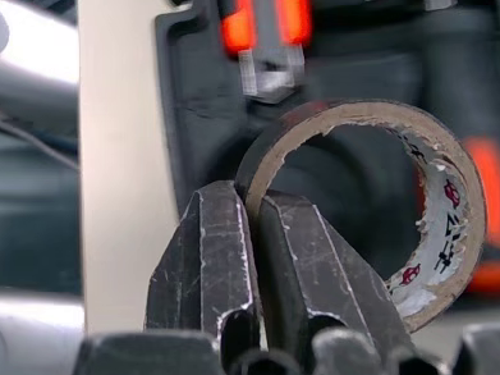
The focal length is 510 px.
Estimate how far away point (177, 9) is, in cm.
19.9
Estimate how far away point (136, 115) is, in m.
0.195
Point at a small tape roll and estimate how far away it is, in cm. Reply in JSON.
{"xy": [435, 275], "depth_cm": 10.5}
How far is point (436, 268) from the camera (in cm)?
10.6
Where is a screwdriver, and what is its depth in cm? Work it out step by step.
Pixel: (454, 32)
Endpoints: (426, 93), (498, 82)
Apparent size = √((498 - 426)² + (93 - 82)²) = 73 px
Real size ≈ 2.3 cm
Distance from the camera = focal length · real size / apparent size = 510 · 2.3 / 73 = 16.1 cm
